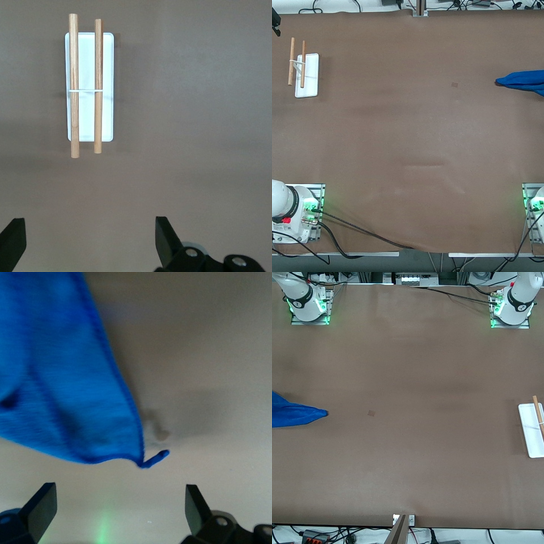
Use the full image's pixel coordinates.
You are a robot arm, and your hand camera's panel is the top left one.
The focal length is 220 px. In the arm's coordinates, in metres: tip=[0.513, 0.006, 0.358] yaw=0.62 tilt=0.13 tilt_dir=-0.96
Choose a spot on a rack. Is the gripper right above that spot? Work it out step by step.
Rack: at (87, 57)
Where the gripper would land: (100, 140)
Error right in the image ≈ -0.026 m
Error up in the image ≈ 0.166 m
Image right, in the arm's axes = (cos(yaw), sin(yaw)) = (cos(0.62), sin(0.62)) = (0.814, 0.581)
Image up, in the arm's axes = (-sin(yaw), cos(yaw)) = (-0.581, 0.814)
Move = error right × image right + error up × image up = -0.026 × (0.814, 0.581) + 0.166 × (-0.581, 0.814) = (-0.118, 0.120) m
New position = tip + move = (0.513, 0.006) + (-0.118, 0.120) = (0.395, 0.126) m
Distance to move = √((-0.118)² + 0.120²) = 0.168 m
Lined up (within 0.02 m)? 0.168 ≥ 0.02, so no
